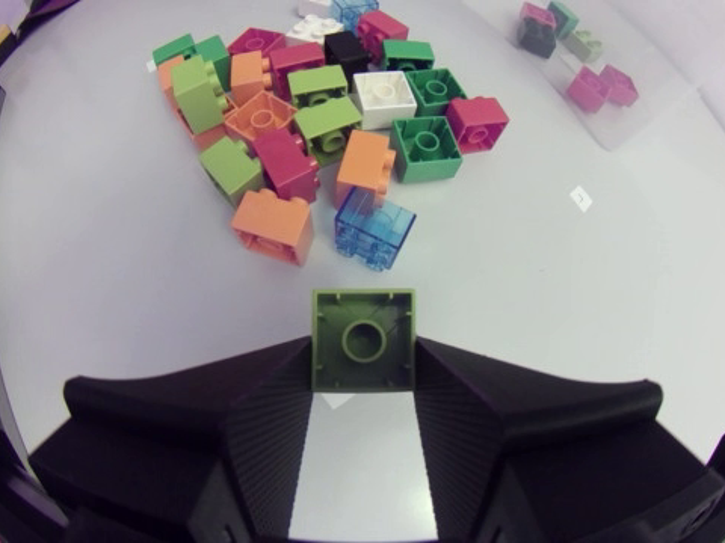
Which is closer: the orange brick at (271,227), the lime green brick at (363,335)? lime green brick
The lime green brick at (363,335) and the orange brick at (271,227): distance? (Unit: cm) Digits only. 7
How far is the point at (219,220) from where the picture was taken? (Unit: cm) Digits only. 18
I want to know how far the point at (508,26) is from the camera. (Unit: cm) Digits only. 23
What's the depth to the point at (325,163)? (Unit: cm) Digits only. 19
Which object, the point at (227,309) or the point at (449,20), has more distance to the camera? point at (449,20)
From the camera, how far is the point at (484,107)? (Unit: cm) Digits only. 17
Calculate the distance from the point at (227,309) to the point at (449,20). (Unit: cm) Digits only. 30
